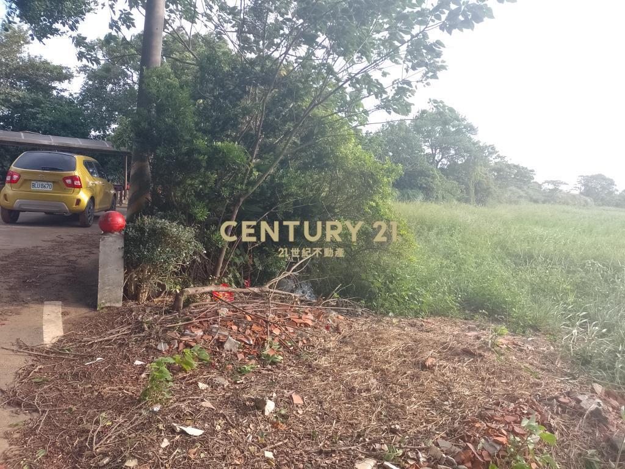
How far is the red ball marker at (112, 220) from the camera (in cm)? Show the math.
Edges: (98, 222), (126, 222)
Actual span across the view ≈ 27.5 cm
Span in the image = 126 − 98 = 28 px
Focal length ≈ 410 px
Distance from the camera = focal length × actual span / span in the image = 410 × 27.5 / 28 = 402.7 cm
